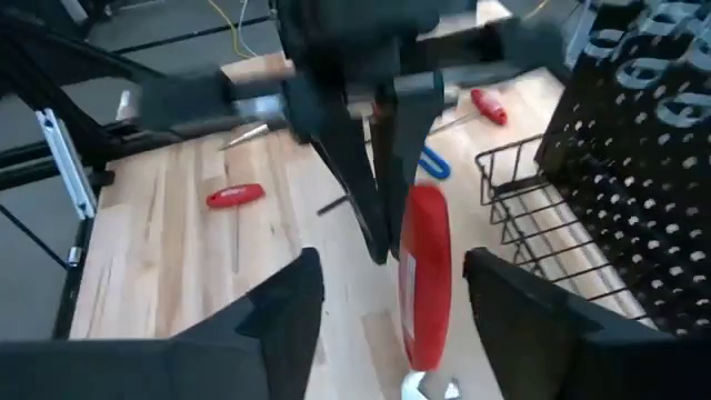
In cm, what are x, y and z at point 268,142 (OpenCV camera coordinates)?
(-14.5, -9.0, 55.6)

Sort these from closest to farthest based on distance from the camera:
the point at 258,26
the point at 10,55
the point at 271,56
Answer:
1. the point at 10,55
2. the point at 271,56
3. the point at 258,26

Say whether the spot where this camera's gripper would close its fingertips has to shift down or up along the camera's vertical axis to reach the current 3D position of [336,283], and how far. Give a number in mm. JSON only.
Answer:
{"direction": "down", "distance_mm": 74}

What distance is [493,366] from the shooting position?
87 mm

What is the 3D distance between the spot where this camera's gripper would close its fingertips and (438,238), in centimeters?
4.8

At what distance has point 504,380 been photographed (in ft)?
0.266

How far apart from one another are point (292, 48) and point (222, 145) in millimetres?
461

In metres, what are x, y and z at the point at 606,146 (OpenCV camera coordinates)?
(0.227, -0.051, 0.330)

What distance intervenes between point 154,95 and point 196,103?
14 mm

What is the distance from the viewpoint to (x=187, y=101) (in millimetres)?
132

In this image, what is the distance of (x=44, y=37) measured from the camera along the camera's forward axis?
42.5 centimetres

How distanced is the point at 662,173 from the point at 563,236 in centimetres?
13.3

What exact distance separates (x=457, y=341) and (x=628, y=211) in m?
0.199

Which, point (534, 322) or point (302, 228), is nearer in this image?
point (534, 322)

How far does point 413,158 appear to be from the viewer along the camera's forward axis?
16.1 cm

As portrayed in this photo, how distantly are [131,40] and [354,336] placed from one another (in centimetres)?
278.4

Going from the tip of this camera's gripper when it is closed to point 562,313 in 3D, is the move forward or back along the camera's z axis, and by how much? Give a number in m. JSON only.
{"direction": "back", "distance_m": 0.045}

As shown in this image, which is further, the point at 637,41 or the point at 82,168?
the point at 82,168

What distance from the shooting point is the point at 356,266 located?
41.4cm

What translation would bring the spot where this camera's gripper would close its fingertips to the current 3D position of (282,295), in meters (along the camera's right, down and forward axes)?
(-0.027, 0.001, -0.036)

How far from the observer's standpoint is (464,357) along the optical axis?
34.4cm

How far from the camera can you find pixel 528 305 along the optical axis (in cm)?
7.0

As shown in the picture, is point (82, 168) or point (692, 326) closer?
point (692, 326)

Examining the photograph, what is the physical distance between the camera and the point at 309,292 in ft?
0.280

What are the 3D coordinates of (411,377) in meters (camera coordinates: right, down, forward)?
(0.046, 0.163, 0.330)

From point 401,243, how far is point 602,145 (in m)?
0.275

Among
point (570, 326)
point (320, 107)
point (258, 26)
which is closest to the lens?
point (570, 326)
